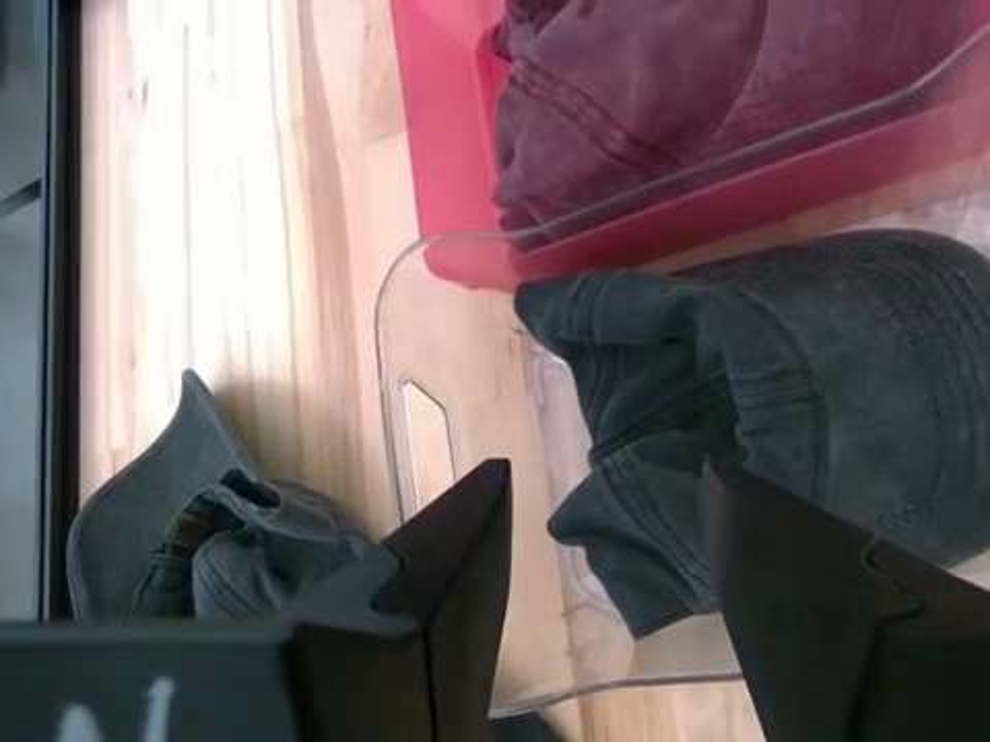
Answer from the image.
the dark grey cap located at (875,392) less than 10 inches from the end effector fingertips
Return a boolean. True
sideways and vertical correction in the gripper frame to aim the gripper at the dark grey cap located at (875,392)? 4.2 inches right, 1.2 inches down
